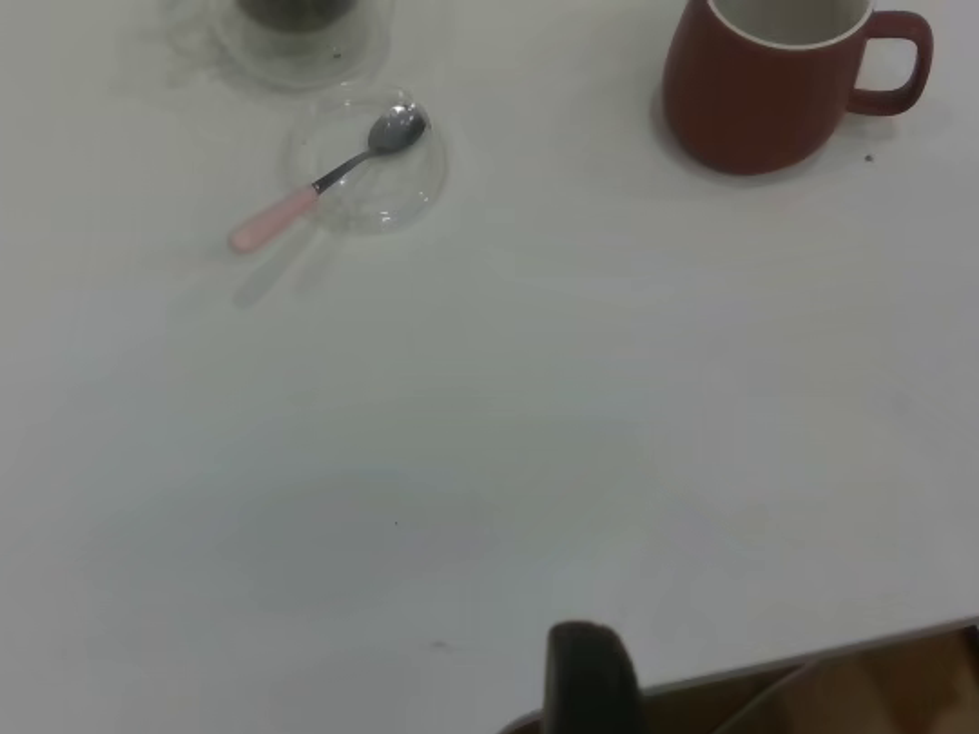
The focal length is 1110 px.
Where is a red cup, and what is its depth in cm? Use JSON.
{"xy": [762, 91], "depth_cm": 52.2}
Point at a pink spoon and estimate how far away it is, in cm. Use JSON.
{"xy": [312, 191], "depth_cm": 58.0}
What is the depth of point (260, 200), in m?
0.582
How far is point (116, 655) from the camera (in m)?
0.481
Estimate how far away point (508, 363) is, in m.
0.538
